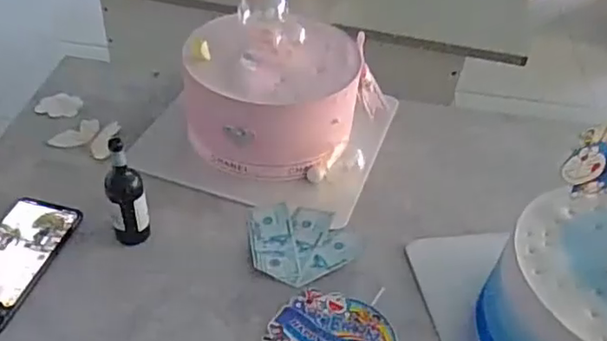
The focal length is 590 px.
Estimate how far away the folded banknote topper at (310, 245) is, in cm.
60.5
